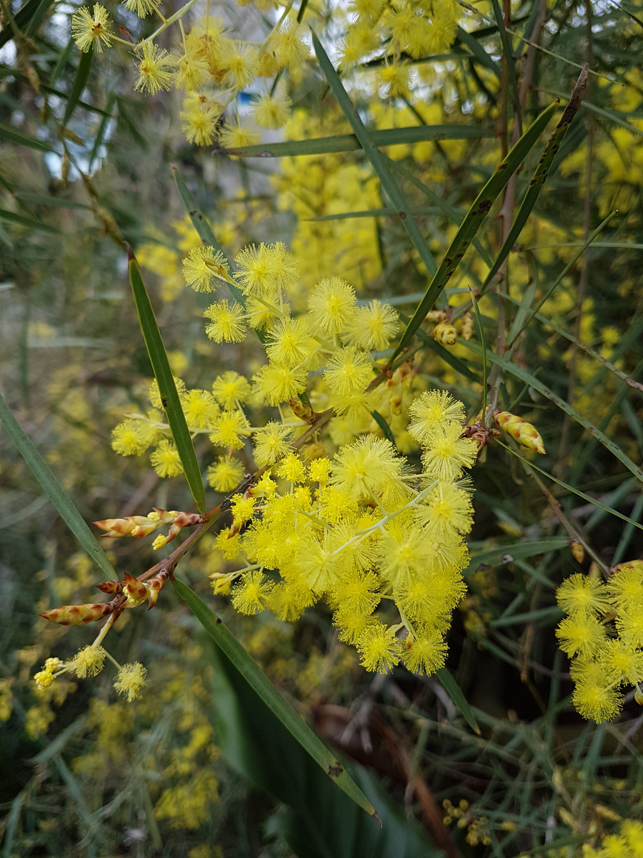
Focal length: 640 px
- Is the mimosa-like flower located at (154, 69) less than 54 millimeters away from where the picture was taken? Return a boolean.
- False
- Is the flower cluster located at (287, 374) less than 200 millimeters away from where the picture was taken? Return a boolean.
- True
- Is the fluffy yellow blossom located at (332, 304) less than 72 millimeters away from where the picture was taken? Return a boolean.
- False
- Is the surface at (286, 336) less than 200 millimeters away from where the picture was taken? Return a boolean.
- True
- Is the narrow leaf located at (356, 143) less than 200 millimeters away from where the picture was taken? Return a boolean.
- True
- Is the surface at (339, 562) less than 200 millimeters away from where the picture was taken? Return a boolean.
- True
